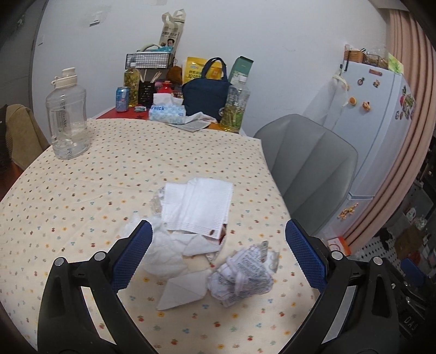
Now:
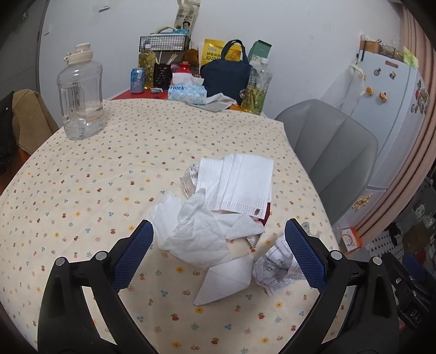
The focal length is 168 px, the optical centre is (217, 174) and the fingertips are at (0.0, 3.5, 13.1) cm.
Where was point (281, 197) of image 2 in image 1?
[246, 216]
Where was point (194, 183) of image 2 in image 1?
[162, 205]
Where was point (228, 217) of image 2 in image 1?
[184, 237]
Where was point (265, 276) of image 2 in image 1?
[220, 290]
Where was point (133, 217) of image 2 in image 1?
[110, 234]
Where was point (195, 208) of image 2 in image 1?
[154, 228]
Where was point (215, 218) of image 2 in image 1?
[171, 237]
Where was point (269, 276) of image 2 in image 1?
[223, 290]
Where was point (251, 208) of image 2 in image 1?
[207, 229]
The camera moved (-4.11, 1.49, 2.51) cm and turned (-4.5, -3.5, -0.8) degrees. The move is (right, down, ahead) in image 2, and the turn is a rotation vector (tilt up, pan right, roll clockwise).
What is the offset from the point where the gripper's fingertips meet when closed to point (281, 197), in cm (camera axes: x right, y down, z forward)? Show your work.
In image 1: (246, 216)
Lens distortion: too large to triangulate
Estimated depth ≈ 28.0 cm
Right of the camera ≈ 11.3 cm
Down from the camera ≈ 4.1 cm
Offset = (right, down, depth) - fingertips = (11.3, 4.1, 28.0) - (0.0, 3.5, 13.1) = (11.3, 0.6, 14.9) cm
Between the fingers? no
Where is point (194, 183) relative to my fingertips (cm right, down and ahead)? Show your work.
In image 1: (162, 205)
Lens distortion: too large to triangulate
Estimated depth ≈ 24.4 cm
Right of the camera = (x - centre x) × depth / focal length = (194 - 217) × 24.4 / 168 = -3.3 cm
Down from the camera = (y - centre y) × depth / focal length = (183 - 174) × 24.4 / 168 = 1.3 cm
Offset = (right, down, depth) - fingertips = (-3.3, 1.3, 24.4) - (0.0, 3.5, 13.1) = (-3.3, -2.2, 11.3) cm
Between the fingers? no
